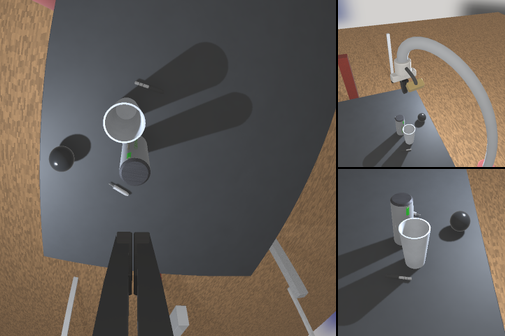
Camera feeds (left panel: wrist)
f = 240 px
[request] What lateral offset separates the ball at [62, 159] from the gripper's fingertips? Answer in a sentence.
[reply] Seen from the wrist camera, the ball at [62, 159] is offset from the fingertips by 149 mm to the left.
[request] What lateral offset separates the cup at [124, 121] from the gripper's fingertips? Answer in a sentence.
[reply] Seen from the wrist camera, the cup at [124, 121] is offset from the fingertips by 20 mm to the left.
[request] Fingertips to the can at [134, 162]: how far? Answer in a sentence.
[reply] The can at [134, 162] sits 268 mm from the gripper's fingertips.
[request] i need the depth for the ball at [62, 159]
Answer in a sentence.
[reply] From the lens, the ball at [62, 159] is about 476 mm away.
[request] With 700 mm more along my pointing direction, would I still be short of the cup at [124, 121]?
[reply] no
